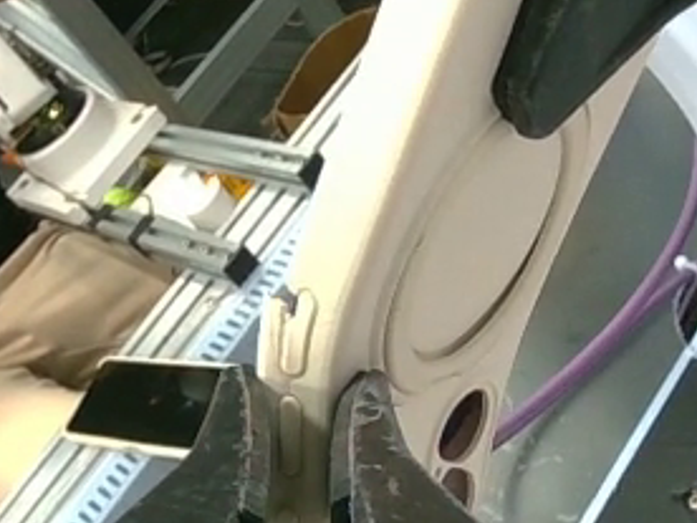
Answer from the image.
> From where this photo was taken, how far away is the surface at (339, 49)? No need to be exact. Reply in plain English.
Roughly 136 cm from the viewpoint.
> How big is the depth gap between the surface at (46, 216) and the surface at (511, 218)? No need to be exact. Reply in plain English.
Close to 89 cm.
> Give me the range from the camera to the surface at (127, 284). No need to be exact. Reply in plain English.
Its depth is about 110 cm.
